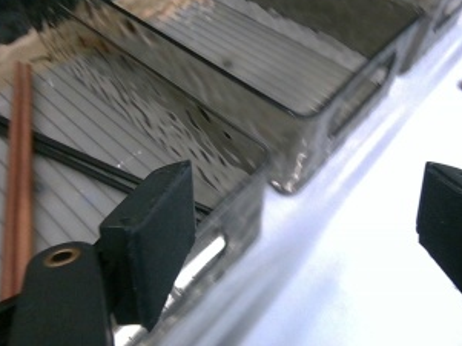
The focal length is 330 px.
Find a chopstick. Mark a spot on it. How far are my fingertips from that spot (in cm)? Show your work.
Where the fingertips would meet: at (306, 183), depth ~ 11.4 cm
Chopstick: at (16, 236), depth ~ 18.8 cm
Forward = object depth - fingertip depth = 18.8 - 11.4 = 7.4 cm
Right of the fingertips ~ -15.9 cm
Down from the fingertips ~ 3.5 cm
Straight-line distance = sqrt(forward**2 + right**2 + down**2) = sqrt(7.4**2 + (-15.9)**2 + 3.5**2) = 17.9 cm
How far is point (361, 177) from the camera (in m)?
0.24
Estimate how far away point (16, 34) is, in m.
0.26
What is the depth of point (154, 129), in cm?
23.0
